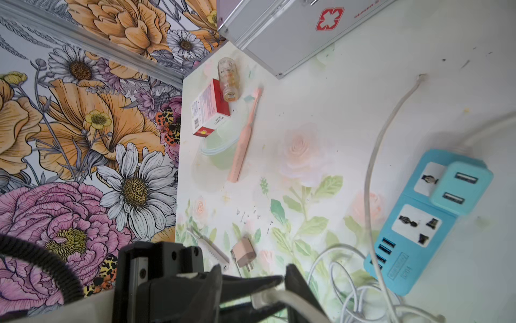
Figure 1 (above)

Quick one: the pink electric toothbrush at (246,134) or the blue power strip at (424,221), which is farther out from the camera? The pink electric toothbrush sits farther back.
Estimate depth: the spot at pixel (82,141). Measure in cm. Roughly 57.4 cm from the viewpoint.
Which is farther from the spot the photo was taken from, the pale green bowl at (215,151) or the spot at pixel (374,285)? The pale green bowl at (215,151) is the farther one.
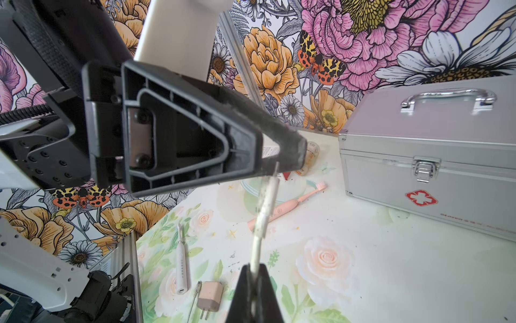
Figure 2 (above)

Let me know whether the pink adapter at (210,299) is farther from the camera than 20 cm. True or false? true
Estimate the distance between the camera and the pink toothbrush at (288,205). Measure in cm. About 45.9 cm from the camera.
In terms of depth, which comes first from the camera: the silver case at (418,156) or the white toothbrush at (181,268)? The silver case is the nearer one.
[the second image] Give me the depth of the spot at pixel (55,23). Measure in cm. About 12.4 cm from the camera.
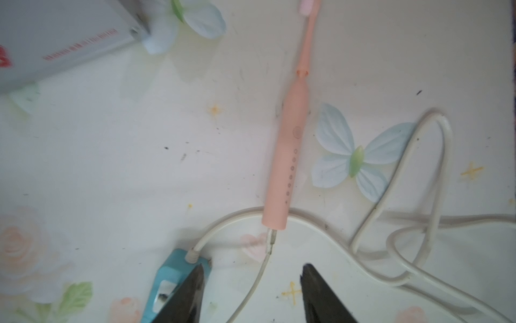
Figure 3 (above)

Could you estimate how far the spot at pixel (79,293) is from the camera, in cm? About 21.3 cm.
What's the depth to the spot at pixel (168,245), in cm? Approximately 20.5 cm.
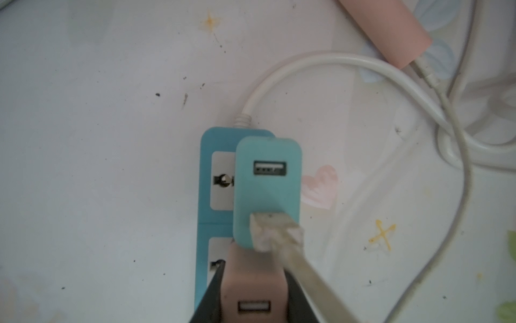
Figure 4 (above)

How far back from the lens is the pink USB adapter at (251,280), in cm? About 6.9 cm.
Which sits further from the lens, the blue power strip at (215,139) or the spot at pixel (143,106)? The spot at pixel (143,106), I'd say.
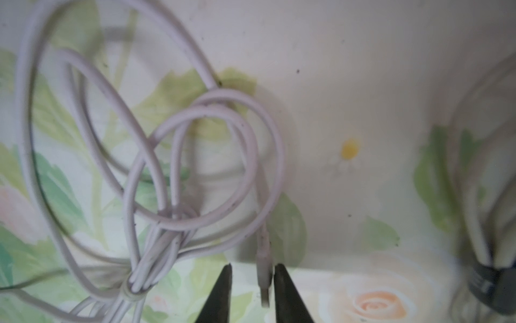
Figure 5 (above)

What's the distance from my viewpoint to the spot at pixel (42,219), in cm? Maybe 10.7 cm.
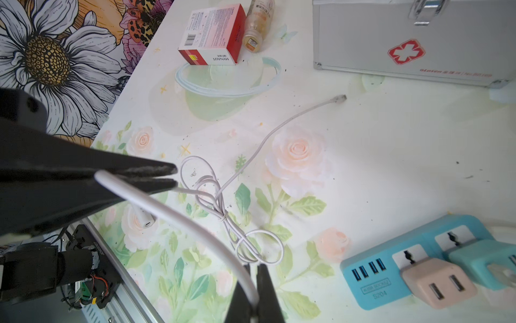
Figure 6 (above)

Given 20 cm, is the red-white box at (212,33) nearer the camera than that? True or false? false
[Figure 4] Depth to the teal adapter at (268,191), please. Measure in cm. The depth is 8.8 cm.
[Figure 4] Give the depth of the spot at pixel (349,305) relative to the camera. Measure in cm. Depth: 15.4 cm.
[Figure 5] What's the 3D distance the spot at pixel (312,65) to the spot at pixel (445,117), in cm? They're about 5.7 cm apart.
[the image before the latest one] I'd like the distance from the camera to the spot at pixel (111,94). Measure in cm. 7.0 cm.
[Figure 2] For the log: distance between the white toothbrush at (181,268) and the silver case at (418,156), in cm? Roughly 53.3 cm in a straight line.
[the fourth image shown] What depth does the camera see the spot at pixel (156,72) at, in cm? The spot at pixel (156,72) sits about 14.1 cm away.
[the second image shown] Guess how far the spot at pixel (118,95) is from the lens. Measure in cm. Around 9.4 cm.
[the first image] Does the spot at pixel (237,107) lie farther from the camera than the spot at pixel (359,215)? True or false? true
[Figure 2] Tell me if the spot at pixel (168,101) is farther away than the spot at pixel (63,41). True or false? false
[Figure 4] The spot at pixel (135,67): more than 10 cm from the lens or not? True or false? true
